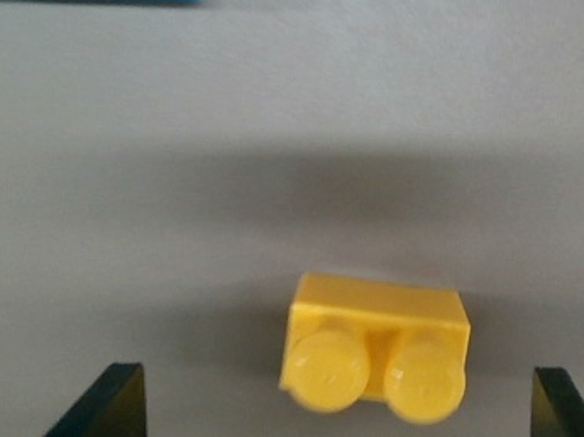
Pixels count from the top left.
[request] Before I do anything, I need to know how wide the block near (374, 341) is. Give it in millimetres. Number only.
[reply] 42
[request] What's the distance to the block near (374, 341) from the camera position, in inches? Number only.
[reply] 9.1
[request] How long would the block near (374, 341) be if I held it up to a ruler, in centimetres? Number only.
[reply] 6.2
